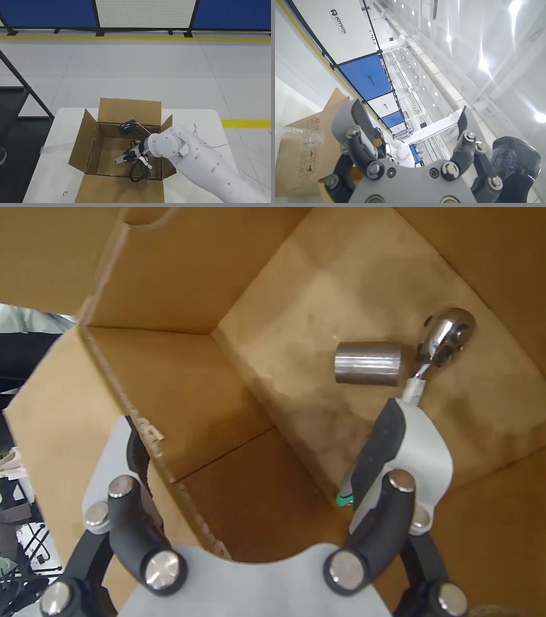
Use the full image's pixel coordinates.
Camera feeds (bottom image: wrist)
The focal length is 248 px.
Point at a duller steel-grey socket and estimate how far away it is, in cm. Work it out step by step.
Pixel: (369, 362)
Endpoints: (334, 360), (412, 365)
Size in the image = √((412 − 334)² + (365 − 360)²) = 78 px
Actual size ≈ 7.0 cm
Depth = focal length × actual size ÷ size in the image = 248 × 7.0 ÷ 78 = 22.3 cm
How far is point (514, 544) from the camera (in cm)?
13.5
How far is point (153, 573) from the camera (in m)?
0.053
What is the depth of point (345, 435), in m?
0.257
